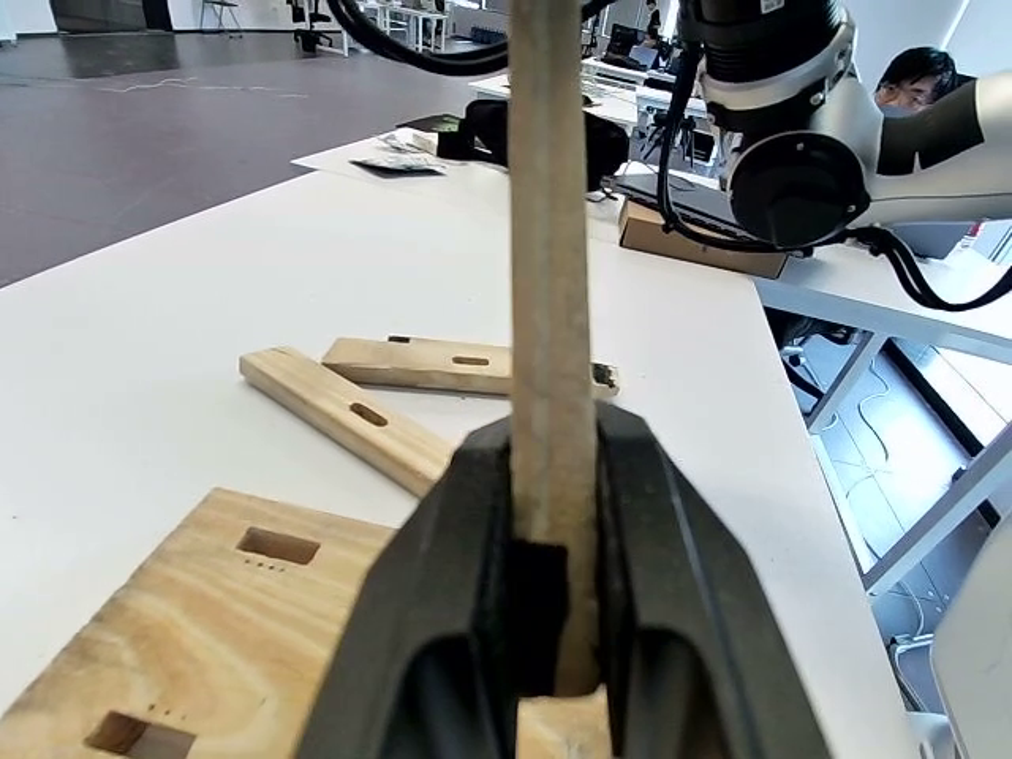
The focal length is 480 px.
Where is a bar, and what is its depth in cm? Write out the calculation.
Pixel: (551, 301)
Edges: (511, 348), (590, 347)
Size in pixels = sqrt((590 - 511)^2 + (348 - 347)^2) = 79 px
True size: about 1.2 cm
Distance from the camera = focal length * true size / size in pixels = 480 * 1.2 / 79 = 7.3 cm
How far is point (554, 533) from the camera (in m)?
0.07
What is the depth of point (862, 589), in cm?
29.0
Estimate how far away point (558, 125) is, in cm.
7.6
